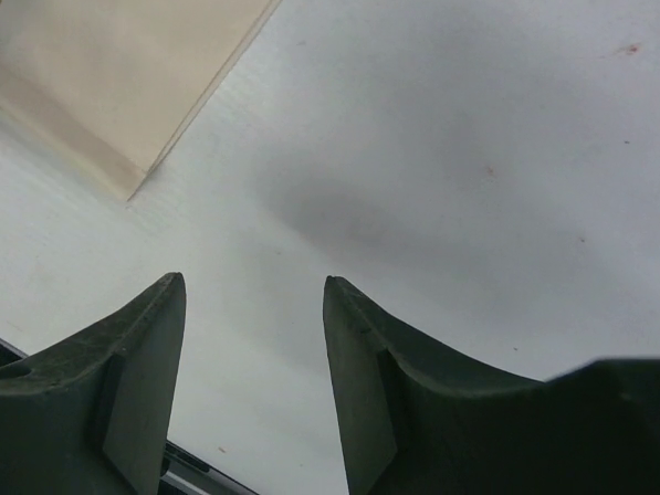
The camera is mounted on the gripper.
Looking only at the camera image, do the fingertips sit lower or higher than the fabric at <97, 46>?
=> lower
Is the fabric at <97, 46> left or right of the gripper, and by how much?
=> 5.5 cm left
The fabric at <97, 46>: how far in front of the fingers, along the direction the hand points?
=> 7.6 cm
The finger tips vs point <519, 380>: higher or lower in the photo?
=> higher
